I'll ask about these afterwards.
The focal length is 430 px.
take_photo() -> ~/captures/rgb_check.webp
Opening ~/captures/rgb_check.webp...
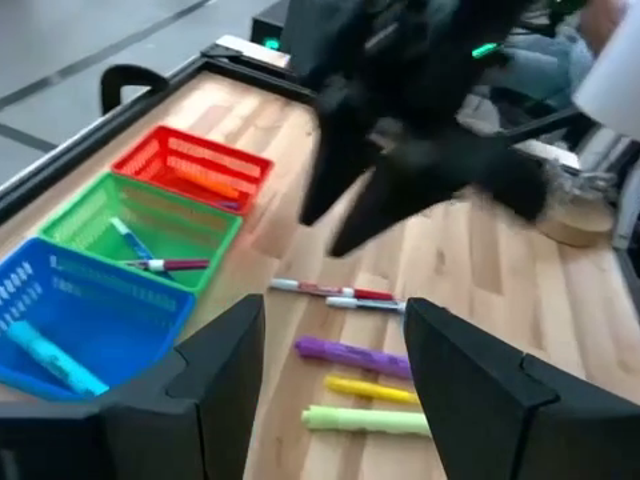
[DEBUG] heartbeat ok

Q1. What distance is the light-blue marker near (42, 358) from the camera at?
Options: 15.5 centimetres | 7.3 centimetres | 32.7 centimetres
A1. 32.7 centimetres

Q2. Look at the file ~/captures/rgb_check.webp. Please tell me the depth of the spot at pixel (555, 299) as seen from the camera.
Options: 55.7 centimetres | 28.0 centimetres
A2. 55.7 centimetres

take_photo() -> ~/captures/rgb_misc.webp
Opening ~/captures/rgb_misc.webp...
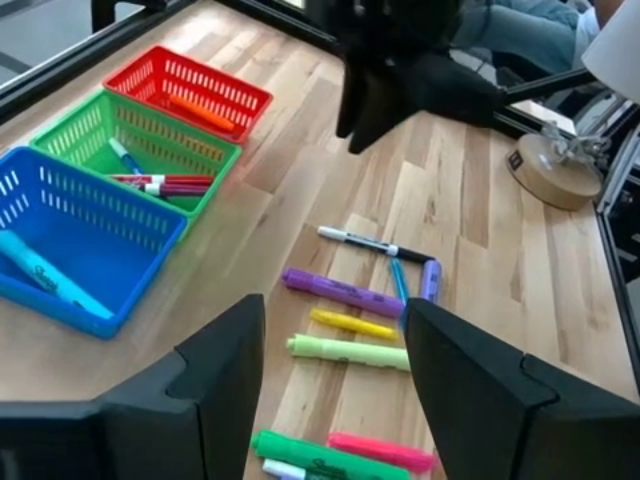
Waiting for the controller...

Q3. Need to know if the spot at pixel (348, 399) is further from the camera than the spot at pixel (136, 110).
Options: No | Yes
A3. No

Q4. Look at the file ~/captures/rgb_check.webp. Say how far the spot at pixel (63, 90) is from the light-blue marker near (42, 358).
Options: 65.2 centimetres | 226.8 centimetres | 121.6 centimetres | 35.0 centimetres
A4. 226.8 centimetres

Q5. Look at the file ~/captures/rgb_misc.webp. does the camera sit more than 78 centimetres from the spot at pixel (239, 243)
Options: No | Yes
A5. No

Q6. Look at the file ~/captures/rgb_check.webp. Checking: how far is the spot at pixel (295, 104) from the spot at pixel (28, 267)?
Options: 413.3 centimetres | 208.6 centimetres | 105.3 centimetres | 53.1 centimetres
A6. 53.1 centimetres

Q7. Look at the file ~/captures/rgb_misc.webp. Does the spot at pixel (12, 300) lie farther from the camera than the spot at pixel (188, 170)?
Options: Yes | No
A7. No

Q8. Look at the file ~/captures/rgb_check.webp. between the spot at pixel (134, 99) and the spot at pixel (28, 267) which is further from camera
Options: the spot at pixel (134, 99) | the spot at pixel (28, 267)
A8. the spot at pixel (134, 99)

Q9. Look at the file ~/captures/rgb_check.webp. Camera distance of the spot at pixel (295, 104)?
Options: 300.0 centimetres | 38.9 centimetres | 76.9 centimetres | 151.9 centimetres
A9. 76.9 centimetres

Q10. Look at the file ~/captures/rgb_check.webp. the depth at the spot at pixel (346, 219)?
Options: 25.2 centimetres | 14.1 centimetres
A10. 25.2 centimetres

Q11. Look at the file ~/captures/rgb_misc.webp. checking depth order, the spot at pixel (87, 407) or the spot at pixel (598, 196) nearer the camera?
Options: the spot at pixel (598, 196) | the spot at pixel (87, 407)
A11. the spot at pixel (87, 407)

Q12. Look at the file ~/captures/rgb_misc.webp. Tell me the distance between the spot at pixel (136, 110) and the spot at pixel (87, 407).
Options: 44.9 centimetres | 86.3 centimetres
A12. 44.9 centimetres

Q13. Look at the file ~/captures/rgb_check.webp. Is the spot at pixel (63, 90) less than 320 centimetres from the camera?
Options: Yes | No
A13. Yes

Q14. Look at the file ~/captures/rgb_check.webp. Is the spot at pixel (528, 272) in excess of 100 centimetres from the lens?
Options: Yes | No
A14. No

